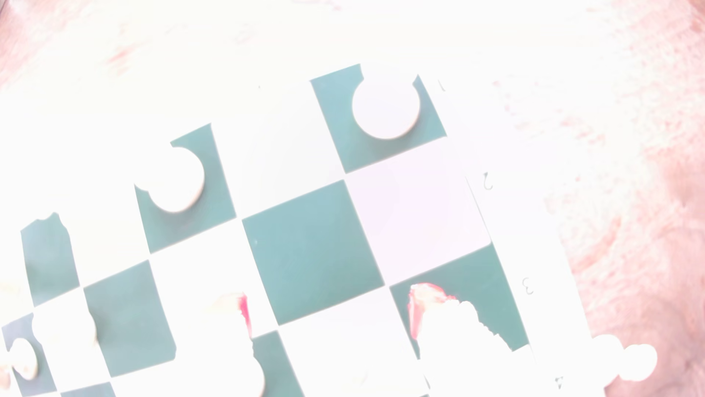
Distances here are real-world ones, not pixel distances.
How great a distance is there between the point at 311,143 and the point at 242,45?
0.166 ft

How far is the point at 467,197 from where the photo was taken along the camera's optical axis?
147 millimetres

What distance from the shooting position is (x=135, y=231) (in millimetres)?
145

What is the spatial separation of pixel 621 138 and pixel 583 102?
0.85 inches

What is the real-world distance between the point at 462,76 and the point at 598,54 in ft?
0.21

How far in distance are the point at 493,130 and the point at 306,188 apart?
0.219 ft

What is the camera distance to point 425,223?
0.476ft

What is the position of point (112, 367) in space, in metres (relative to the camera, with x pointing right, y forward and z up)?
(-0.098, 0.134, -0.061)

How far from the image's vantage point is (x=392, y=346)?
0.14 meters

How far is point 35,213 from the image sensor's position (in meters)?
0.15

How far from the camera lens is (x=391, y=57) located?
0.15 metres

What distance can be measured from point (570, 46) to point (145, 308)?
19.2 centimetres

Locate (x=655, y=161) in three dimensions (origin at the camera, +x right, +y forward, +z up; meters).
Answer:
(0.116, 0.149, 0.019)

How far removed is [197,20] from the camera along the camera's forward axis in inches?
6.31

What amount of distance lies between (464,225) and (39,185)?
0.587 feet

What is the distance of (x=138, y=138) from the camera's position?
15.1 centimetres

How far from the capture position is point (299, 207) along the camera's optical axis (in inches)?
5.75

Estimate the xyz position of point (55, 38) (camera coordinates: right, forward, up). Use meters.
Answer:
(-0.168, 0.163, 0.091)
